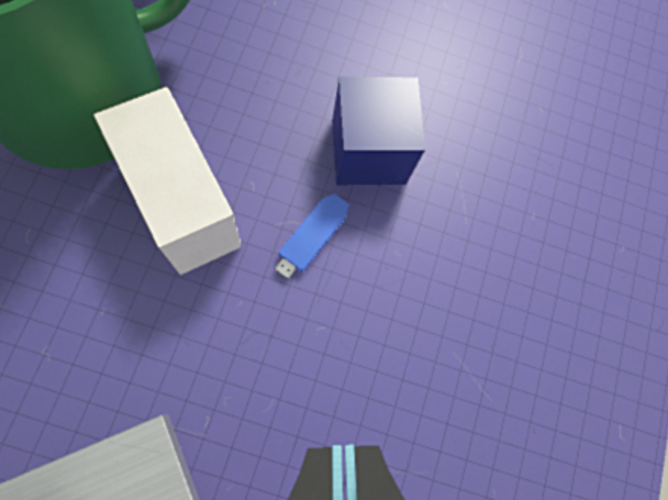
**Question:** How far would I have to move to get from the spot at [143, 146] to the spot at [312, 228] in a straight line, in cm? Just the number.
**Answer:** 8

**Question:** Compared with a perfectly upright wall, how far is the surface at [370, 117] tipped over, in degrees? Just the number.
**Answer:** 90

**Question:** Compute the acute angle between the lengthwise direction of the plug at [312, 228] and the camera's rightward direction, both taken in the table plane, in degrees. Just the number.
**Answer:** 53

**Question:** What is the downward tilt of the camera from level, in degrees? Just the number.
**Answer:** 72

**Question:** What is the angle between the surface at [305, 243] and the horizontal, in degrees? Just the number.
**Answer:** 0

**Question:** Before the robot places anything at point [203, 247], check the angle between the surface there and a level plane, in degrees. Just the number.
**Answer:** 90

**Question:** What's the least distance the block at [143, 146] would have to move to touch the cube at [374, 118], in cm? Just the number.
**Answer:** 6

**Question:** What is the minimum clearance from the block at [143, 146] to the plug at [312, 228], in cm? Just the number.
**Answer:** 2

